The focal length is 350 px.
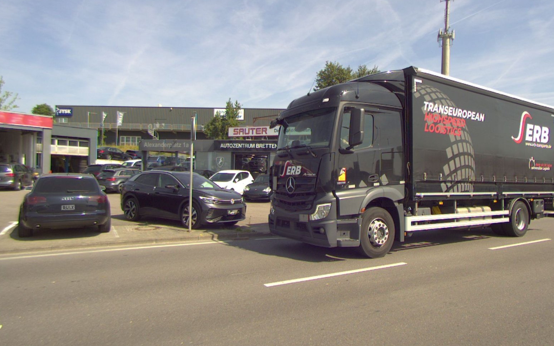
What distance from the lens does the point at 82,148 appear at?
33.9 metres

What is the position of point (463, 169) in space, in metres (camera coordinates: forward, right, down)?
(8.47, 4.61, -0.09)

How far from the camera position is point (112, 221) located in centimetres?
1114

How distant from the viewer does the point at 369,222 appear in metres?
7.00

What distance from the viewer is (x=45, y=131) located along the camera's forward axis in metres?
27.2

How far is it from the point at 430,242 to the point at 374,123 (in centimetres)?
376

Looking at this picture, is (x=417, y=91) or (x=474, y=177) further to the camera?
(x=474, y=177)

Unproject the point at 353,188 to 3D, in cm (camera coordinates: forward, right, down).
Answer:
(698, 155, 30)

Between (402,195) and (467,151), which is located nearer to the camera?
(402,195)

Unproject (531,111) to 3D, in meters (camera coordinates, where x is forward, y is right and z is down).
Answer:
(10.47, 7.82, -1.81)

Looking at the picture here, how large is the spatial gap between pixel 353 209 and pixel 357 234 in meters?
0.51

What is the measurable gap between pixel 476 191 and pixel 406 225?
2.67 m

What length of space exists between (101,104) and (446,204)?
77.9m

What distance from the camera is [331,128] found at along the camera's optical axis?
367 inches

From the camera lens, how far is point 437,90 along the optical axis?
799 cm

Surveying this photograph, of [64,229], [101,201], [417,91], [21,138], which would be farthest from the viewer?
[21,138]

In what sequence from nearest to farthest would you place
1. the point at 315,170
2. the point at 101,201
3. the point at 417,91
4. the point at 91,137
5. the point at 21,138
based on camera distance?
the point at 315,170 < the point at 417,91 < the point at 101,201 < the point at 21,138 < the point at 91,137

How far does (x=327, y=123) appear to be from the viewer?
915 centimetres

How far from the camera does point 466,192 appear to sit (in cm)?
853

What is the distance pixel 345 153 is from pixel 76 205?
621 centimetres

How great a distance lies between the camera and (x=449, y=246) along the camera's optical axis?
8058 mm

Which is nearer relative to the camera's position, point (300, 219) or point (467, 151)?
point (300, 219)

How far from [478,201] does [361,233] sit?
16.7 feet
